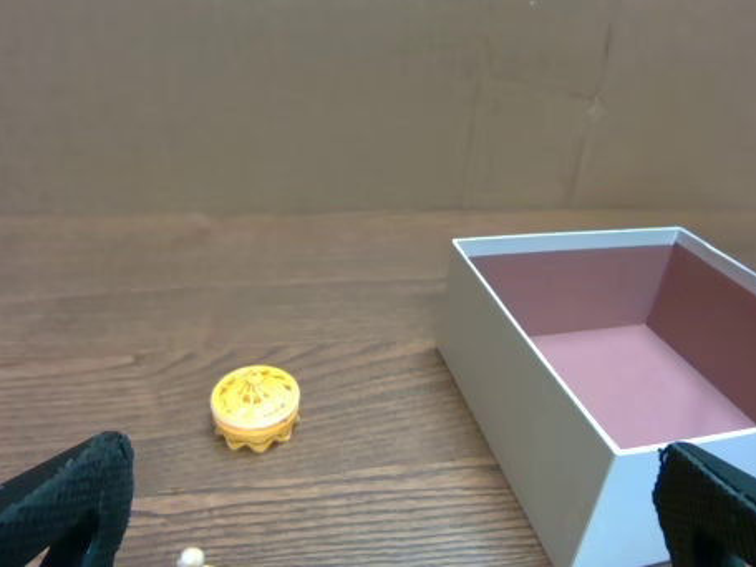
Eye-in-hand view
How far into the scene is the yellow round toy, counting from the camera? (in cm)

31.7 centimetres

